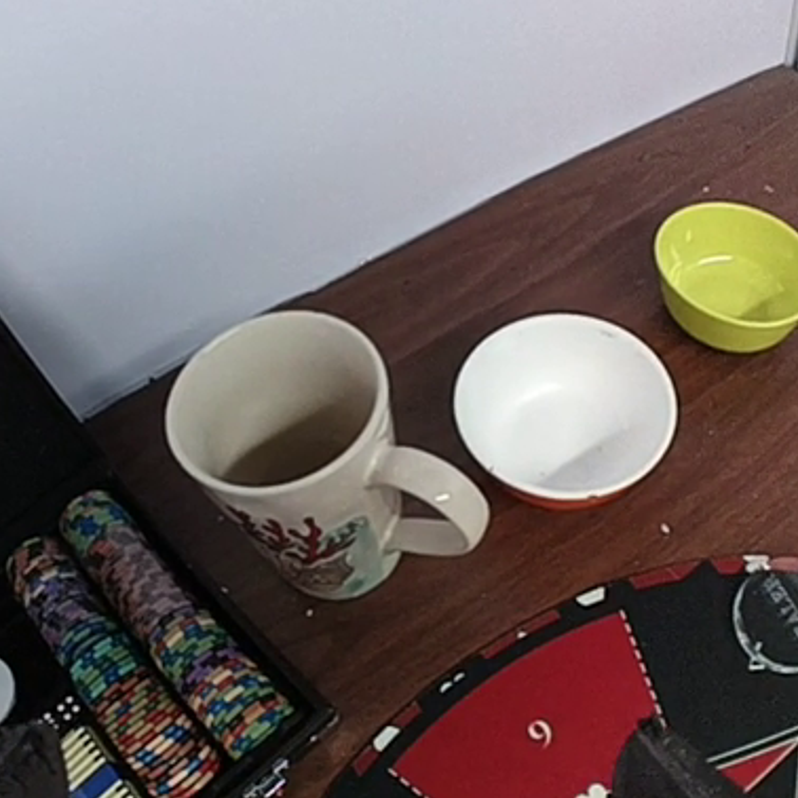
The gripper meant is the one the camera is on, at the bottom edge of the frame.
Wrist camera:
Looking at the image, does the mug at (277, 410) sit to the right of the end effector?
no
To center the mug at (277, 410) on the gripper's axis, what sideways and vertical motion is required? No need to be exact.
3 cm left, then 6 cm down.
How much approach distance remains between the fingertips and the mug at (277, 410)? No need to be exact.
Roughly 25 cm.
